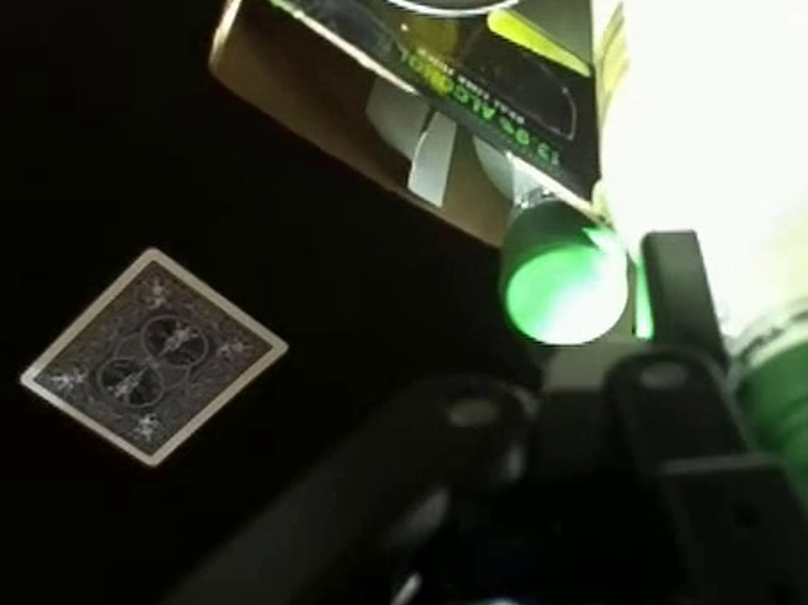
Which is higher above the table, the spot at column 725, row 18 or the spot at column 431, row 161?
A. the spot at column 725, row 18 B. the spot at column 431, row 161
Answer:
A
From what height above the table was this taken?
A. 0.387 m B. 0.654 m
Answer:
A
